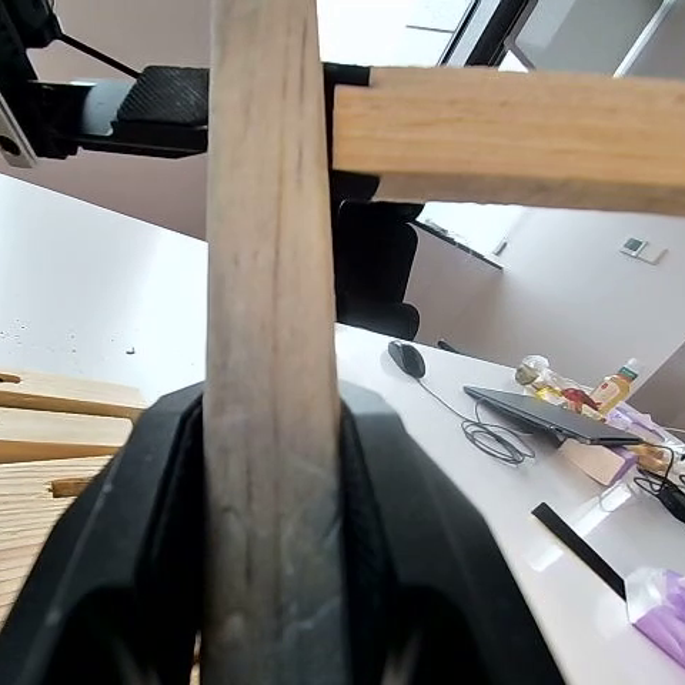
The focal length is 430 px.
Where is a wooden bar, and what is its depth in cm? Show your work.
Position in the image: (577, 141)
Opposite edges: (539, 205), (547, 73)
Apparent size = √((547 - 539)² + (205 - 73)²) = 132 px
Actual size ≈ 3.1 cm
Distance from the camera = focal length × actual size / apparent size = 430 × 3.1 / 132 = 10.1 cm
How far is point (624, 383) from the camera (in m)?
1.081
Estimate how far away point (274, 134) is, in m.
0.091
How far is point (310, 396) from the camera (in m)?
0.077
